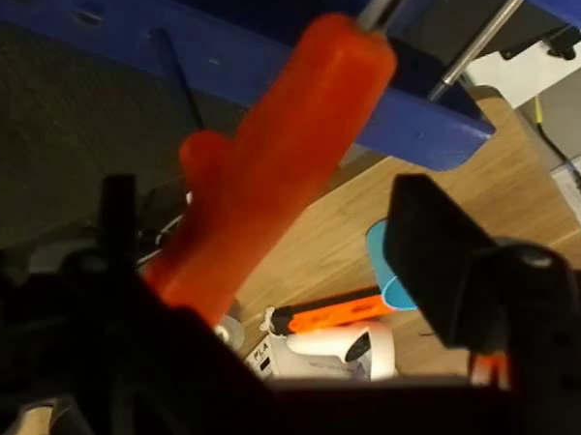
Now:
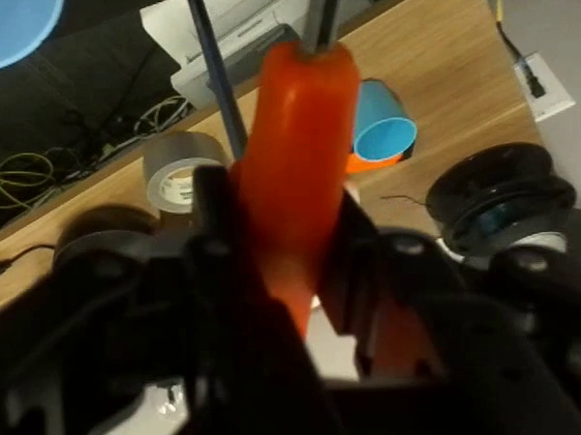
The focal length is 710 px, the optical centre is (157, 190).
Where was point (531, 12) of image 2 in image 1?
[574, 109]
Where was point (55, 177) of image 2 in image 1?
hidden
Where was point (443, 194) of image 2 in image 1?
hidden
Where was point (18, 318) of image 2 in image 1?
on the gripper
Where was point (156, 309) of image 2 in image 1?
on the gripper
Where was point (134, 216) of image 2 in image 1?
hidden
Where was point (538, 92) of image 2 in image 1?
out of view
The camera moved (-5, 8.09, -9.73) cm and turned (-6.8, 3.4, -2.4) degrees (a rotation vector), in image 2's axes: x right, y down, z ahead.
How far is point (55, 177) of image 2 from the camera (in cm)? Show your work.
Same point in image 1: hidden, so can't triangulate
Depth by eye ≈ 182.3 cm
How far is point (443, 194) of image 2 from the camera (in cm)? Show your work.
Same point in image 1: hidden, so can't triangulate
Depth by eye ≈ 103.8 cm
